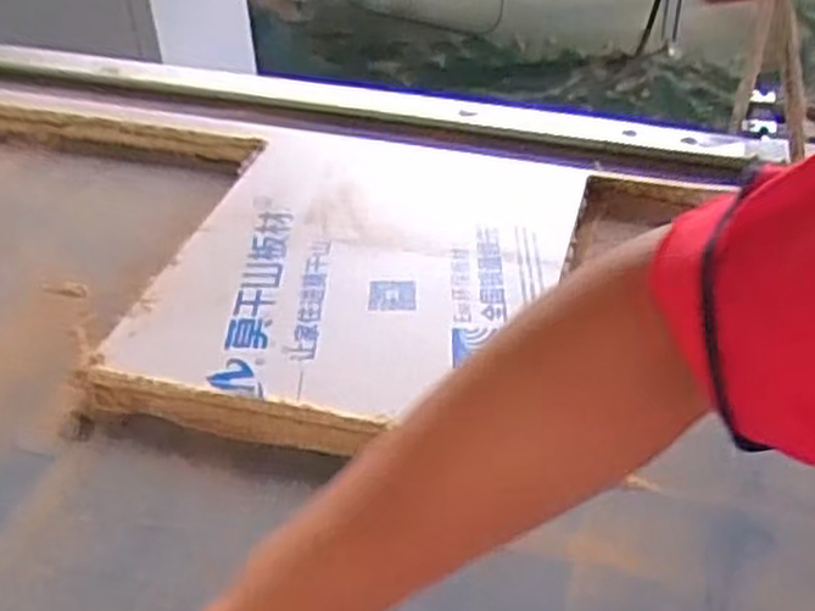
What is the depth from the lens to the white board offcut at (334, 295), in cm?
71.6
